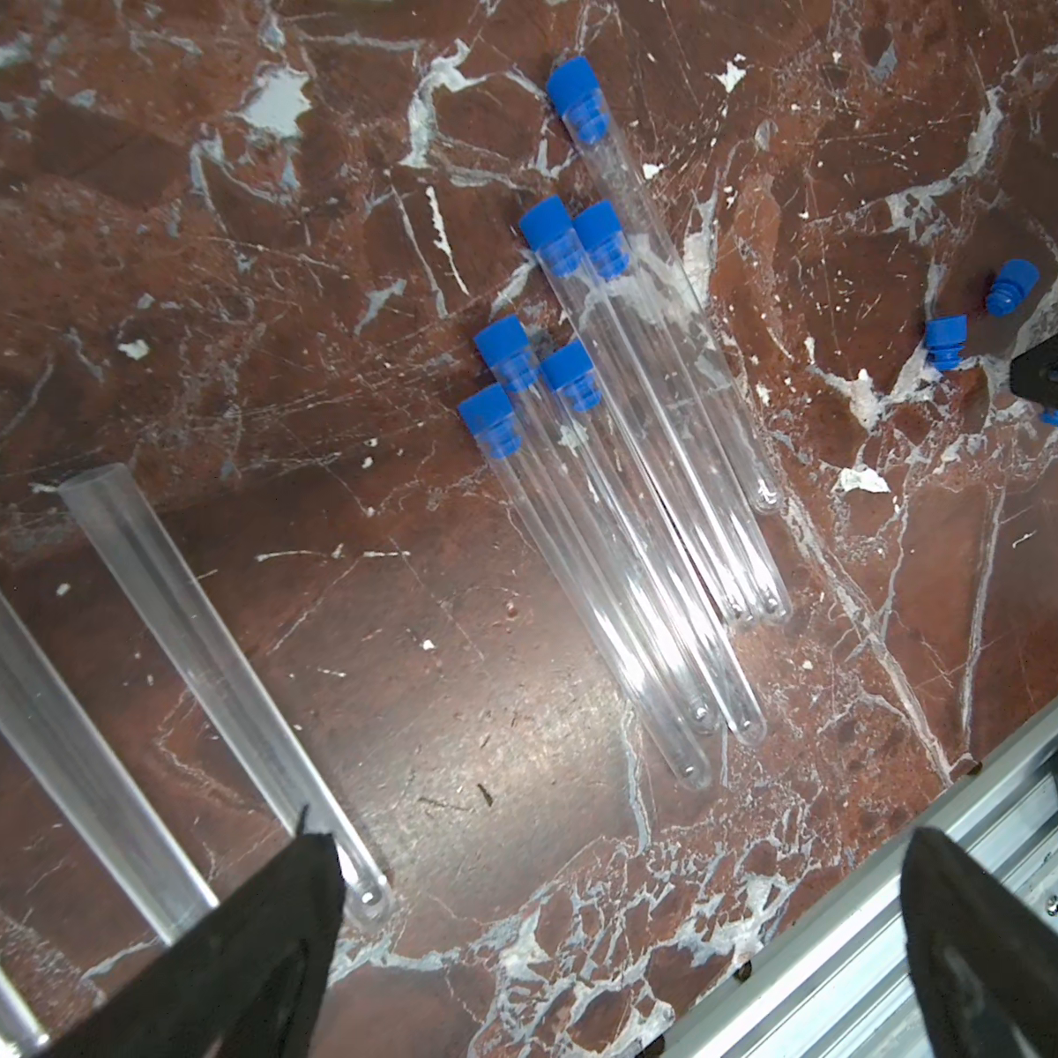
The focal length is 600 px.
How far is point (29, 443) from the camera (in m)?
0.157
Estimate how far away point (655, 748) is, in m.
0.229
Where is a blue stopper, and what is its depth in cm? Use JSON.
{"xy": [599, 229], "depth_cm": 19.6}
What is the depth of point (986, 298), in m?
0.276
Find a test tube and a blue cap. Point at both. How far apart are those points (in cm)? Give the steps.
Test tube: at (105, 501), depth: about 16.3 cm
Blue cap: at (546, 226), depth: about 19.0 cm
Offset in the image plane: about 14.5 cm
Depth offset = 19.0 - 16.3 = 2.7 cm
Total distance = sqrt(offset in the image plane^2 + depth offset^2) = sqrt(14.5^2 + 2.7^2) = 14.7 cm
